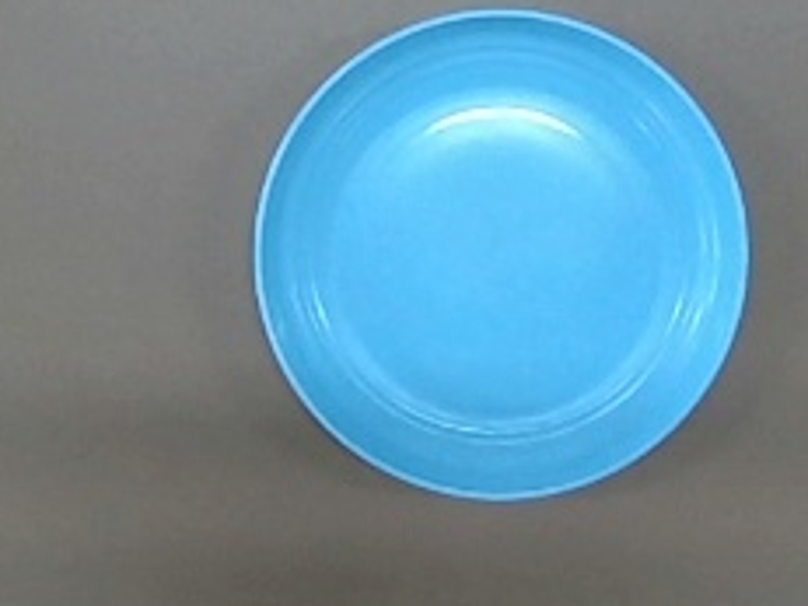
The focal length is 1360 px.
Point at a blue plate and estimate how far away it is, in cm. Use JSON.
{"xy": [501, 222], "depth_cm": 55.9}
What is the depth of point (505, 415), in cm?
56.3
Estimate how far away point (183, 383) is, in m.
0.573
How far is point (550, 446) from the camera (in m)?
0.557
